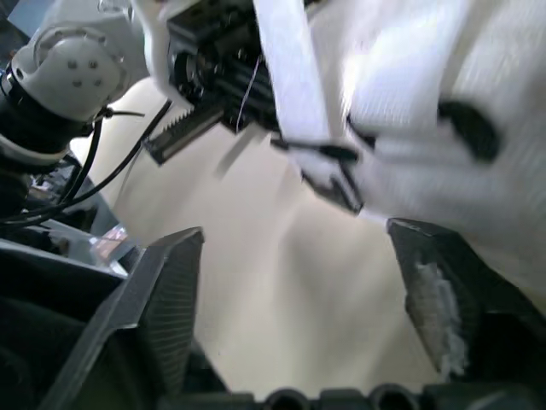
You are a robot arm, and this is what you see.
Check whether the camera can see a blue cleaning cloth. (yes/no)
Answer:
no
which one closer to camera, the spot at <502, 244> or the spot at <8, 143>?
Answer:
the spot at <502, 244>
Does the photo show a black buckle? (yes/no)
Answer:
yes
